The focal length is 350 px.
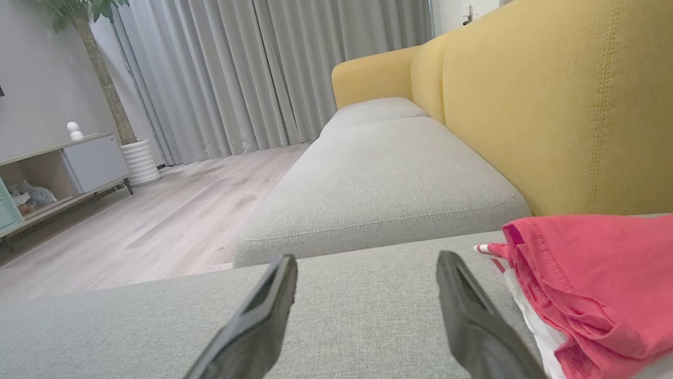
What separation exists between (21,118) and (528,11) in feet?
10.144

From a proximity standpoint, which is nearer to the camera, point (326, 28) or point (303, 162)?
point (303, 162)

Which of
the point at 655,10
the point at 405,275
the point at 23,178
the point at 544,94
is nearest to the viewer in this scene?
the point at 405,275

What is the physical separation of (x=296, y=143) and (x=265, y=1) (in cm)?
128.6

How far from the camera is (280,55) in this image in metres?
3.589

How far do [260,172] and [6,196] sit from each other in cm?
146.9

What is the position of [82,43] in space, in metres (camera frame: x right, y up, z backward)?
(-2.130, 1.220, -3.235)

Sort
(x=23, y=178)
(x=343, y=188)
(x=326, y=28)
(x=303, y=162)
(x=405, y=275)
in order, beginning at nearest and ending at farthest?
1. (x=405, y=275)
2. (x=343, y=188)
3. (x=303, y=162)
4. (x=23, y=178)
5. (x=326, y=28)

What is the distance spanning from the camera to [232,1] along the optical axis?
3.496 meters

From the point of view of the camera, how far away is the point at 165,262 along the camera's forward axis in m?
1.496

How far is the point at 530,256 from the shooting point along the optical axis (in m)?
0.218

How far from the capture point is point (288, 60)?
359.3cm

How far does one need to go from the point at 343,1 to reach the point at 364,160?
2.967 meters

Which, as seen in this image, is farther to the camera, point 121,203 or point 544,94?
point 121,203

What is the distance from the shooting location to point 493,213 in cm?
58.1

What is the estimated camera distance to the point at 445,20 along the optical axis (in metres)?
2.750

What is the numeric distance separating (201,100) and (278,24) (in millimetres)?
1076

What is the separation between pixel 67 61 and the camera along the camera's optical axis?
3.031 meters

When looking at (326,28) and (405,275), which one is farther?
(326,28)

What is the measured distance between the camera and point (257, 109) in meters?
3.757

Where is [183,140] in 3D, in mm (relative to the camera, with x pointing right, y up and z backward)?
(-1600, 503, -3921)

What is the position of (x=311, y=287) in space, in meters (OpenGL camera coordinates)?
(-0.025, -0.100, -0.355)

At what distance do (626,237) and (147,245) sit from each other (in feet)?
6.216
